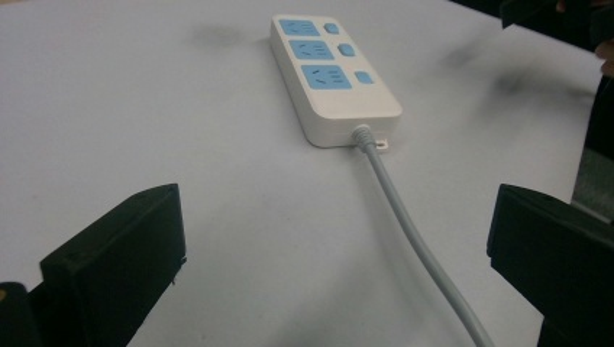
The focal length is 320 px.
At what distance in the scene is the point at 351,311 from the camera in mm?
161

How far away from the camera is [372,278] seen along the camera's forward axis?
0.572 ft

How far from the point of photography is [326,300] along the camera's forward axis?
0.163 m

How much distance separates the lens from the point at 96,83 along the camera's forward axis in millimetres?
248

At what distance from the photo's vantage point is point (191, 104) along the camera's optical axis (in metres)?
0.247

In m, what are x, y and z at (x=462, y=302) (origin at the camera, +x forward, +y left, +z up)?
(0.150, -0.075, -0.062)

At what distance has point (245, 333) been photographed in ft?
0.486

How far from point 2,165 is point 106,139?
5.6cm

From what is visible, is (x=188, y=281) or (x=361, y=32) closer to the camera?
(x=188, y=281)

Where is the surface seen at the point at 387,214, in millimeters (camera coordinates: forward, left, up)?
(204, -52, -27)

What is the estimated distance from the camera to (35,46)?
0.875ft

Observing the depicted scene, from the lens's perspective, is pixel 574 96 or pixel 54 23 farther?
pixel 574 96

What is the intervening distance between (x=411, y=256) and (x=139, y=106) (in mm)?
221

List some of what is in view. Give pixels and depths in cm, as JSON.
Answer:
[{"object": "strip", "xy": [333, 71], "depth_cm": 25.4}]

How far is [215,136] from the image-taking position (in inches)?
8.98

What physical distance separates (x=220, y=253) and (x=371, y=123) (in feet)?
0.440

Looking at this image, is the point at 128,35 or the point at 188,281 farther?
the point at 128,35

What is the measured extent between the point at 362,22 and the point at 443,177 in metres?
0.258
